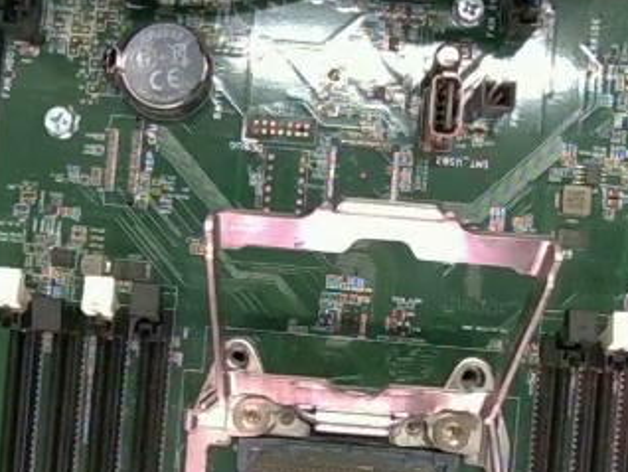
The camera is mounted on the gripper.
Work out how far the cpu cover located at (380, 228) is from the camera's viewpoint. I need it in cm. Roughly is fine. The cpu cover located at (380, 228) sits about 13 cm away.
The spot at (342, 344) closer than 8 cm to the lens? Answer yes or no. No
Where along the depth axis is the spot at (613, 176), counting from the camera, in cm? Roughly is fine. 19 cm, roughly.
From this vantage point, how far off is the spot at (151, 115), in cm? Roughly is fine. About 19 cm from the camera.
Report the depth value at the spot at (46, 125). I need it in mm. The depth is 188 mm.
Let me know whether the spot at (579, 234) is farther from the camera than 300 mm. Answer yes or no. No
